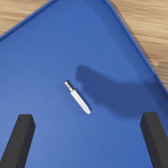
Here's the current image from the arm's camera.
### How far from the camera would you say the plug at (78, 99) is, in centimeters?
~20 cm

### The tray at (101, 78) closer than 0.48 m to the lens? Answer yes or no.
Yes

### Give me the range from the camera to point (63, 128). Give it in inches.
~8 in

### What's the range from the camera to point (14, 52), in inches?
~8 in

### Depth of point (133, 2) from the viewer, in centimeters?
~20 cm

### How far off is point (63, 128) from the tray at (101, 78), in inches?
~3 in

